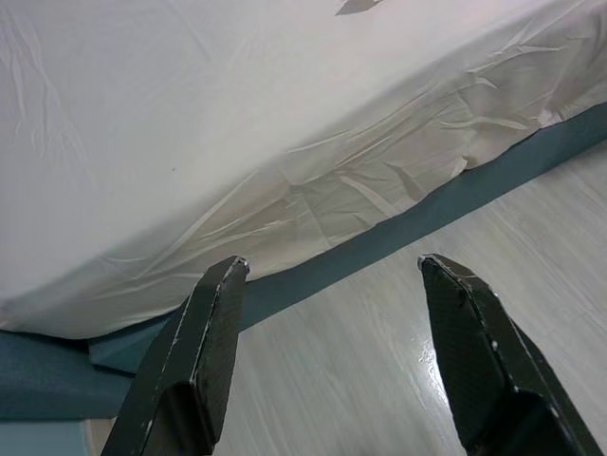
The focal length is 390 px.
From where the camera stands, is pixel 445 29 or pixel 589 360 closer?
pixel 445 29

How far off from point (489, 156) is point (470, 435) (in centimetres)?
64.5

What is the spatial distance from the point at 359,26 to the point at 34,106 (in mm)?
557

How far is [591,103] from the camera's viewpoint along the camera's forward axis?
2.193ft

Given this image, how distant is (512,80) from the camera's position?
0.524 meters

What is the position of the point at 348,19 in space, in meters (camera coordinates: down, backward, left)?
(-0.291, -0.547, -0.054)

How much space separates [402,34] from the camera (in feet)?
1.664

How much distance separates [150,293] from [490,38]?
56.1cm

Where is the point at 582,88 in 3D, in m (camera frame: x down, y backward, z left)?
(-0.220, -0.622, -0.433)

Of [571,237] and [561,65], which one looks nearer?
[561,65]

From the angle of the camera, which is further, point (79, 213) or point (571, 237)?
point (571, 237)

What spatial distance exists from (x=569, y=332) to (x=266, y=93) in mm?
682

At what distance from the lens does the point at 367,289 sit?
0.820m

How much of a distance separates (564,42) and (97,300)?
713 millimetres

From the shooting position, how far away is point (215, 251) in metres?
0.527

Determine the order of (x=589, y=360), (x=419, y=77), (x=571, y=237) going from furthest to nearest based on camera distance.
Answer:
(x=571, y=237), (x=589, y=360), (x=419, y=77)

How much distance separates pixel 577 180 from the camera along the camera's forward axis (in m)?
0.869

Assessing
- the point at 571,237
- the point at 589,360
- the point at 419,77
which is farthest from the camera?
the point at 571,237

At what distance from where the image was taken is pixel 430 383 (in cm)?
72.2

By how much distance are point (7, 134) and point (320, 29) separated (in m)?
0.535

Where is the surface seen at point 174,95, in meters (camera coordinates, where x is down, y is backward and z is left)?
(-0.194, -0.574, 0.201)

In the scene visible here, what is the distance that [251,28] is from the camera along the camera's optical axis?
1.964 ft

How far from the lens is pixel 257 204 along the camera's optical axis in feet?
1.626
